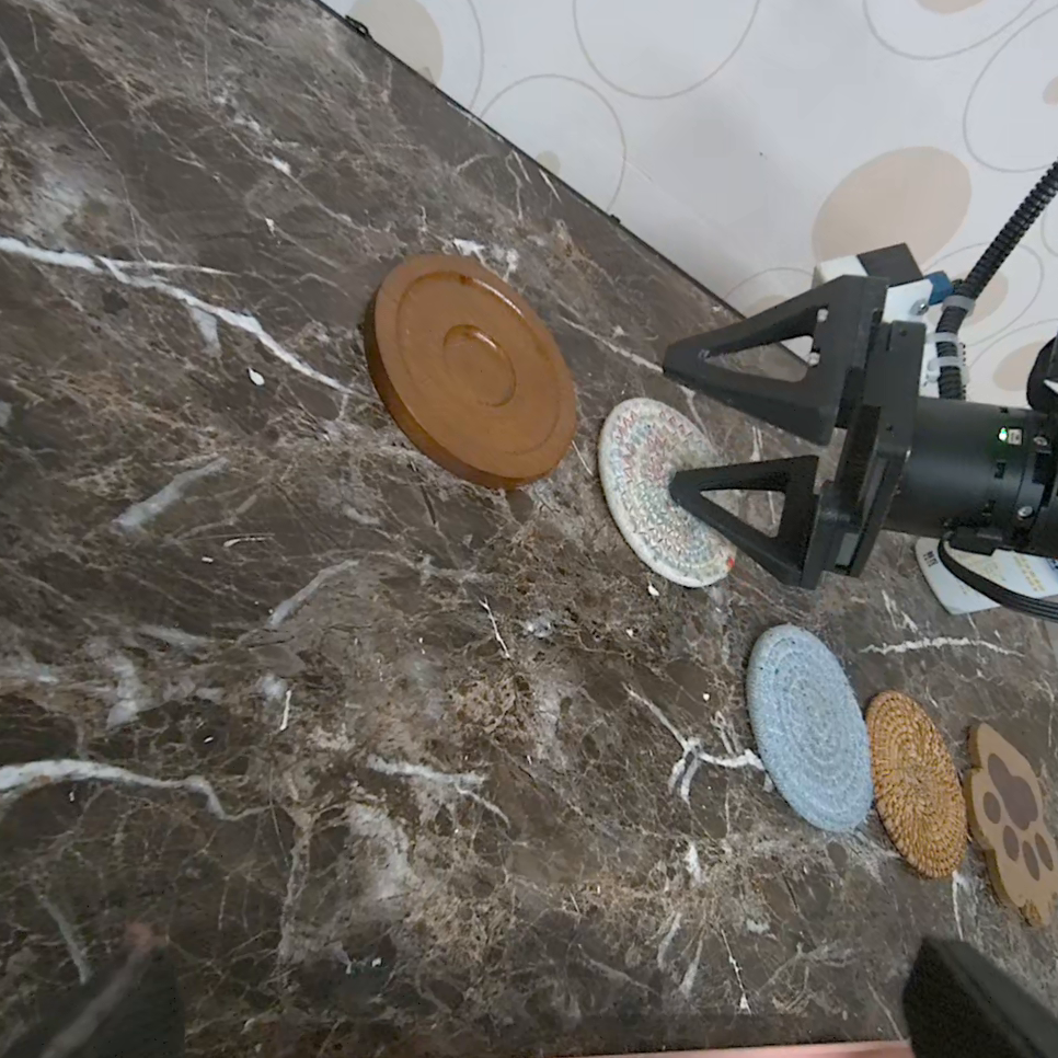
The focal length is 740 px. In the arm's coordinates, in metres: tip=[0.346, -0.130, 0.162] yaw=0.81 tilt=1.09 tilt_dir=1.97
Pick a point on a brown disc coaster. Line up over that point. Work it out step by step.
Brown disc coaster: at (921, 808)
Spot straight below the gripper: (194, 996)
Gap right in the image ≈ 0.405 m
Gap up in the image ≈ 0.089 m
Image right, in the arm's axes = (cos(yaw), sin(yaw)) = (cos(0.81), sin(0.81)) = (0.689, 0.724)
Image up, in the arm's axes = (-sin(yaw), cos(yaw)) = (-0.724, 0.689)
Move = gap right × image right + gap up × image up = 0.405 × (0.689, 0.724) + 0.089 × (-0.724, 0.689) = (0.215, 0.355) m
Goal = tip + move = (0.346, -0.130) + (0.215, 0.355) = (0.561, 0.225) m
Length of the move = √(0.215² + 0.355²) = 0.415 m
Lined up to begin with (within 0.02 m)? 0.415 ≥ 0.02, so no
